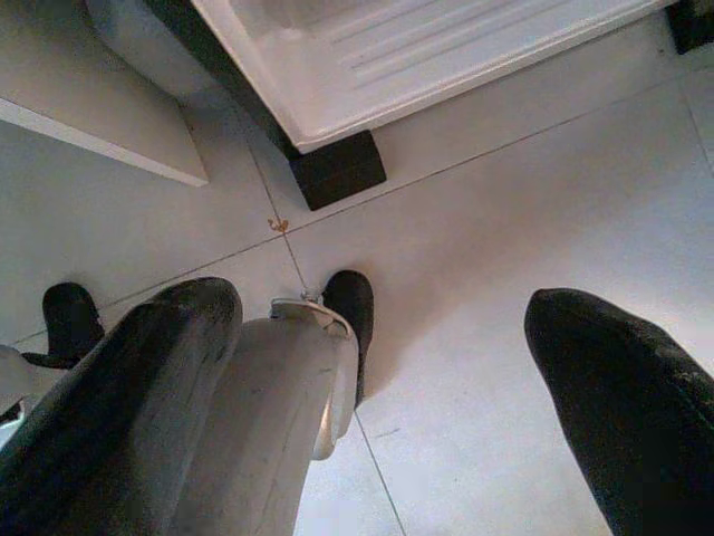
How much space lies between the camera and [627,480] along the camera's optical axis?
7.1cm

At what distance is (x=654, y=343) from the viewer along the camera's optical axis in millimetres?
69

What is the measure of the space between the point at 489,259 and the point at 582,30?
0.939 feet

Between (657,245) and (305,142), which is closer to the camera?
(305,142)

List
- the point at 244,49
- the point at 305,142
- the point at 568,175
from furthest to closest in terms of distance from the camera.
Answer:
the point at 568,175 → the point at 305,142 → the point at 244,49

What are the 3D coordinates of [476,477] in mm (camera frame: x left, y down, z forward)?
(-170, 303, 637)

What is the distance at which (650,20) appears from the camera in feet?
1.908

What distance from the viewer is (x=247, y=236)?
2.067 ft

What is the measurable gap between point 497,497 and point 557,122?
0.525m

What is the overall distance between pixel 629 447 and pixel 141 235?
66.3cm

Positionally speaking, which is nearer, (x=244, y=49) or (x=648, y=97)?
(x=244, y=49)

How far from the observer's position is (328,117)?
504mm

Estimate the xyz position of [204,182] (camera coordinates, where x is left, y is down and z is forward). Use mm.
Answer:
(209, -110, 619)

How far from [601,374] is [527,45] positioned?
1.600 feet

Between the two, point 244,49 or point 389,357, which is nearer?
point 244,49

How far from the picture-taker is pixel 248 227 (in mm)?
629

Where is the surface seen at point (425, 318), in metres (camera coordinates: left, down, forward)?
(-0.095, 0.078, 0.628)

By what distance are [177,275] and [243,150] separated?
0.198 metres

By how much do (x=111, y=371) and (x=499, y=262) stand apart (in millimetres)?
601

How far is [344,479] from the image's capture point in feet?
2.126

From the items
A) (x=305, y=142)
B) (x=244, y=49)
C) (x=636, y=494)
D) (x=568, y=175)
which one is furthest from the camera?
(x=568, y=175)

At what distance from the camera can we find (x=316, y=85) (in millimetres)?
497

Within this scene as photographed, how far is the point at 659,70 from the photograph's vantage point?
1.933ft
